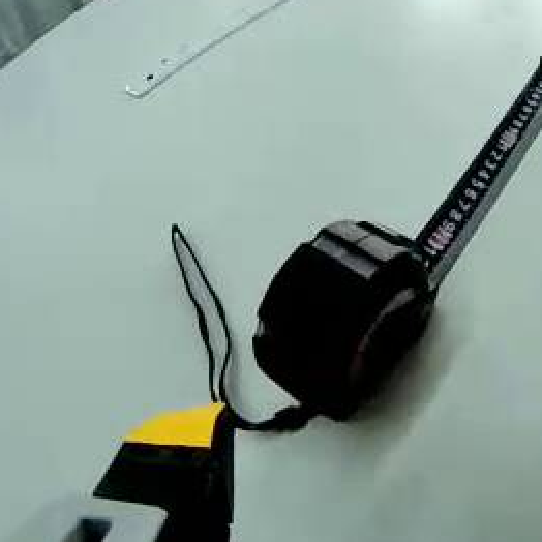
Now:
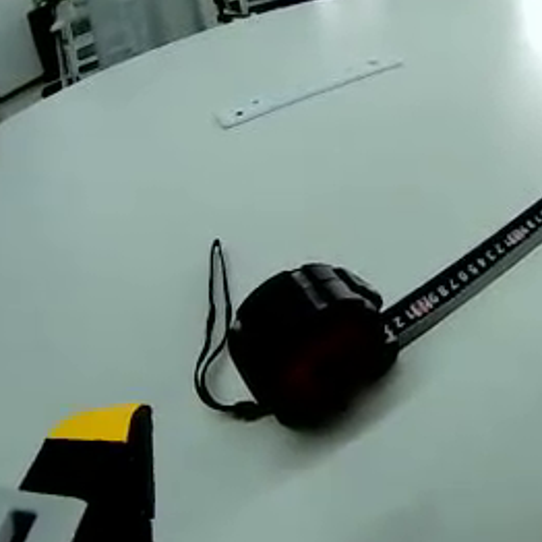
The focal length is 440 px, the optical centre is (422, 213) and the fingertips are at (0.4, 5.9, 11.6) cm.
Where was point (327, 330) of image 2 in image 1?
[382, 297]
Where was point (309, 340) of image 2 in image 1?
[366, 314]
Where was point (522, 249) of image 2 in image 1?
[518, 151]
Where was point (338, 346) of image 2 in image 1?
[392, 312]
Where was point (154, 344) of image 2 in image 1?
[145, 362]
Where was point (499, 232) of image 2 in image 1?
[490, 139]
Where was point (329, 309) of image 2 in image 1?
[380, 273]
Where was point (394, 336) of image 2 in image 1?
[430, 281]
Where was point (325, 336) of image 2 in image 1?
[381, 304]
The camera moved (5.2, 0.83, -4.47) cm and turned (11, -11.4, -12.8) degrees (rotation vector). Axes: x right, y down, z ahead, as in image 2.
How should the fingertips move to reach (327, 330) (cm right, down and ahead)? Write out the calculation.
In image 1: (382, 297)
Lens distortion: small
Corrected for the turn = (382, 297) rotated by (-11, 11.4, 12.8) degrees = (441, 386)
Parallax in x = 441 − 327 = 114 px
Pixels from centre = 441 − 422 = 19 px
Depth = (focal length × move right − pixels from centre × move ahead) ÷ parallax = (440 × 5.2 − 19 × (-4.47)) ÷ 114 = (2288 − (-84.93)) ÷ 114 = 2372.93 ÷ 114 = 20.8 cm
Right of the camera ≈ -4.7 cm
Down from the camera ≈ 5.8 cm
From the fingertips = (right, down, depth) − fingertips = (-4.7, 5.8, 20.8) − (0.4, 5.9, 11.6) = (-5.1, -0.1, 9.2) cm
Is that point where the fingertips would close? no
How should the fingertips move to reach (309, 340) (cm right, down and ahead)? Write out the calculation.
In image 1: (366, 314)
Lens distortion: small
Corrected for the turn = (366, 314) rotated by (-11, 11.4, 12.8) degrees = (421, 400)
Parallax in x = 421 − 309 = 112 px
Pixels from centre = 421 − 422 = -1 px
Depth = (focal length × move right − pixels from centre × move ahead) ÷ parallax = (440 × 5.2 − (-1) × (-4.47)) ÷ 112 = (2288 − 4.47) ÷ 112 = 2283.53 ÷ 112 = 20.4 cm
Right of the camera ≈ -5.5 cm
Down from the camera ≈ 6.2 cm
From the fingertips = (right, down, depth) − fingertips = (-5.5, 6.2, 20.4) − (0.4, 5.9, 11.6) = (-5.9, 0.3, 8.8) cm
Is that point where the fingertips would close? no
